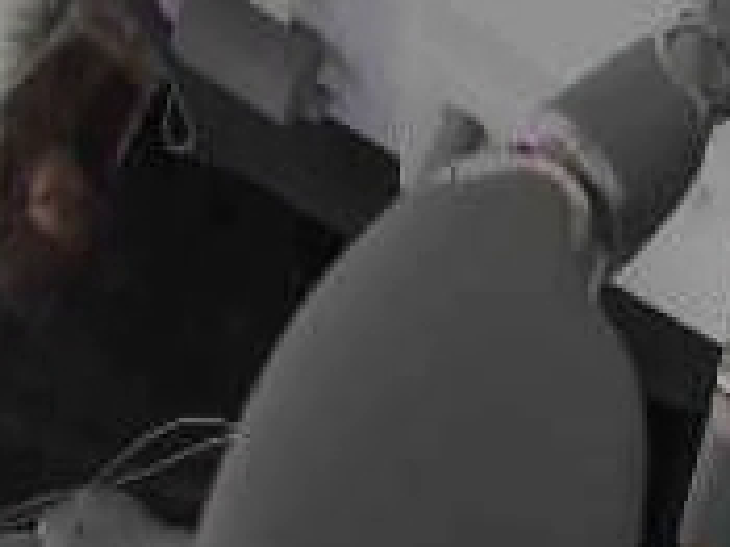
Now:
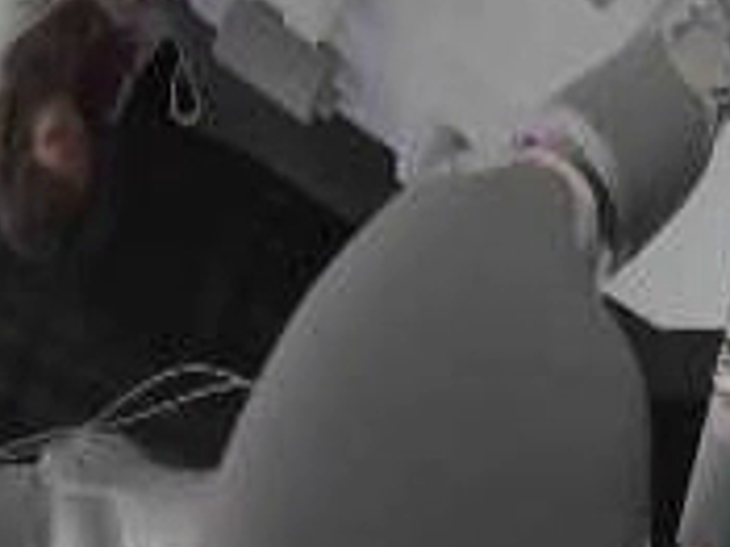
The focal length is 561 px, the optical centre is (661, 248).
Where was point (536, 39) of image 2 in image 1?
out of view
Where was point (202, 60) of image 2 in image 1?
[186, 77]
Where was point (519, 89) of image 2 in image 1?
[536, 53]
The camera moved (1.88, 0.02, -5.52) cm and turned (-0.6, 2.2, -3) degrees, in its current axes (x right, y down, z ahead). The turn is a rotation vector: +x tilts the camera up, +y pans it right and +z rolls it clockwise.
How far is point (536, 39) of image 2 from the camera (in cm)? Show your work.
In image 1: out of view, so can't triangulate
Depth ≈ 17.3 cm
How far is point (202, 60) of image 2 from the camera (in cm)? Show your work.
In image 1: (186, 77)
Lens distortion: too large to triangulate
Depth ≈ 36.2 cm
